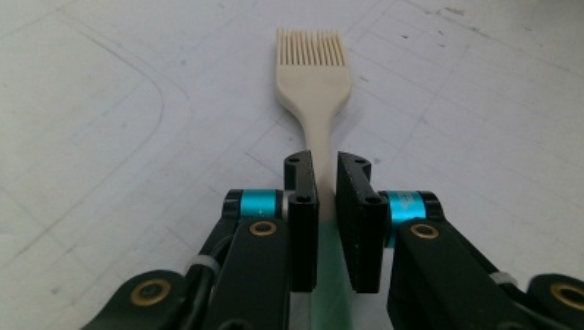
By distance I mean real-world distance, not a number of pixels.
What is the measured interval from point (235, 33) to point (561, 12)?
0.196 meters

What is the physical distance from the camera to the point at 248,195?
0.262ft

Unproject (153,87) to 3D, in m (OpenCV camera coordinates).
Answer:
(-0.061, -0.034, 0.139)

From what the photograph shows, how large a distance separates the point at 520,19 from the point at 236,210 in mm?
206

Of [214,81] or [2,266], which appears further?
[214,81]

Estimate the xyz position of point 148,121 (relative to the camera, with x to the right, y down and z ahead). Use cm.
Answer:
(-5.8, -1.8, 13.0)

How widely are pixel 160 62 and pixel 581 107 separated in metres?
0.199

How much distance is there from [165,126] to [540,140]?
0.524ft

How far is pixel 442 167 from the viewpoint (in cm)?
12.6

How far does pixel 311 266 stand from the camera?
0.077 meters

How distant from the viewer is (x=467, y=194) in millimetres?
121

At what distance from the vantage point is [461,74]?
15.6cm

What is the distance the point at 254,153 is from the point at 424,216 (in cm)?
6.9

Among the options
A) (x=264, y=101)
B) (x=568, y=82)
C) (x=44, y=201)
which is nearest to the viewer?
(x=44, y=201)

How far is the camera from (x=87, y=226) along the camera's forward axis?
0.345 ft

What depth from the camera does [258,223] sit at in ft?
0.221

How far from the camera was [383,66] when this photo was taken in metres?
0.156

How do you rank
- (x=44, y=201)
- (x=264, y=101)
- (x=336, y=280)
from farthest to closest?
(x=264, y=101)
(x=44, y=201)
(x=336, y=280)

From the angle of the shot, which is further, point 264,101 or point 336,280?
point 264,101

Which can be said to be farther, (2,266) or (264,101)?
(264,101)

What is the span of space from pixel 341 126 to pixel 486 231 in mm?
65

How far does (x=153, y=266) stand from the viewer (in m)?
0.100

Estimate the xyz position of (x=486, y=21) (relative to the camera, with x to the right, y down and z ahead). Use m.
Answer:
(0.112, -0.083, 0.182)
